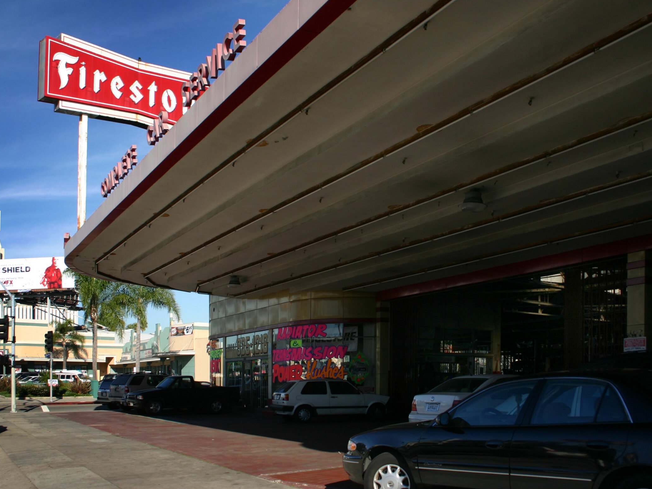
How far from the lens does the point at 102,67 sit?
953 inches

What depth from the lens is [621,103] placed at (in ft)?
31.3

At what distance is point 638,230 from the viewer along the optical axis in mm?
15679

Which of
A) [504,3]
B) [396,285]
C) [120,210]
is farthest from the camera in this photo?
[396,285]

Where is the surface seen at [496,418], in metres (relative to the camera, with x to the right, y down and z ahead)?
(1.81, 1.85, 6.91)

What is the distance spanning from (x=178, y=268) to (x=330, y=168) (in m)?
13.2

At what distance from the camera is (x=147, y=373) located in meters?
29.3

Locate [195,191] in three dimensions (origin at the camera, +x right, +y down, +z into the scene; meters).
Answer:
(-3.05, -1.23, 15.48)

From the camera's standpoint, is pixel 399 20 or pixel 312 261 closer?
pixel 399 20

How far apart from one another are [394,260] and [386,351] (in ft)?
21.8

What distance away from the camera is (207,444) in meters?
15.0

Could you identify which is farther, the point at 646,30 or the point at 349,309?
the point at 349,309

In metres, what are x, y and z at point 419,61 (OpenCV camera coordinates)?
(1.30, -2.53, 9.08)

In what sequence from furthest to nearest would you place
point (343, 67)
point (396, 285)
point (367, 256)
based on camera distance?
point (396, 285)
point (367, 256)
point (343, 67)

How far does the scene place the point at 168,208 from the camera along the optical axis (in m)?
16.8

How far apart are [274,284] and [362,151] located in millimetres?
15590

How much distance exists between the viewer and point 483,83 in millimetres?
9332

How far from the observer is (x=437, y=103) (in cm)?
1004

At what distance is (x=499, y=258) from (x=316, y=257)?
5797mm

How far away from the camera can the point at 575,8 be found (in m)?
7.46

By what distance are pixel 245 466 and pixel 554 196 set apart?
8.25 m

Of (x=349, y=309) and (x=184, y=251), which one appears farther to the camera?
(x=349, y=309)

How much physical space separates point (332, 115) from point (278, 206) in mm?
5250
